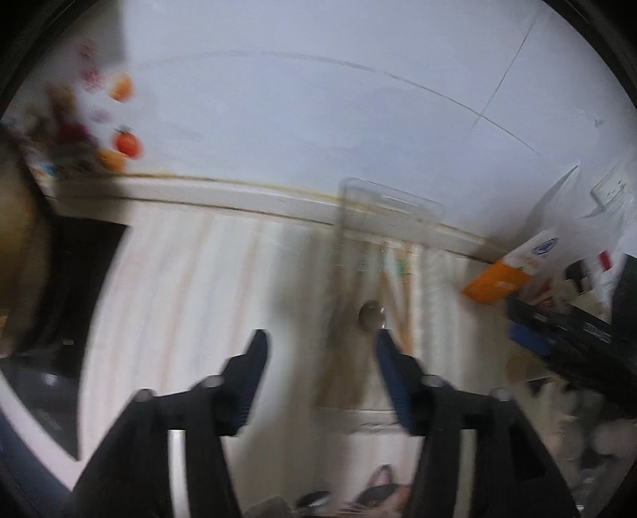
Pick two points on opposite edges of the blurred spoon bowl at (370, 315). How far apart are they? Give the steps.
Actual span ≈ 4.3 cm
Edge pixels: (359, 328), (381, 306)
Apparent span = sqrt((381 - 359)^2 + (328 - 306)^2) = 31 px
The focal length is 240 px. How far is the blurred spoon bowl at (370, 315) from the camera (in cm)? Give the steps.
Distance = focal length * actual span / apparent span = 240 * 4.3 / 31 = 33.3 cm
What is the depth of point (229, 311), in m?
0.29
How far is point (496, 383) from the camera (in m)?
0.30
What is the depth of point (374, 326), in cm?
31.5
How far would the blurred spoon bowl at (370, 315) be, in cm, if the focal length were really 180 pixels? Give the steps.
Distance = focal length * actual span / apparent span = 180 * 4.3 / 31 = 25.0 cm
